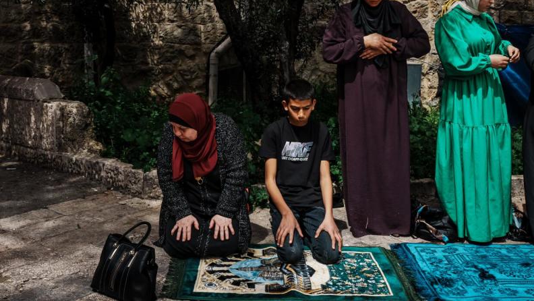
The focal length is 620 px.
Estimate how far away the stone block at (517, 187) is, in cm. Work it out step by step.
Edges: (517, 174), (517, 195)
Physical span ≈ 18.2 cm
Span in the image = 195 - 174 = 21 px
Depth = focal length × physical span / span in the image = 620 × 18.2 / 21 = 537.3 cm
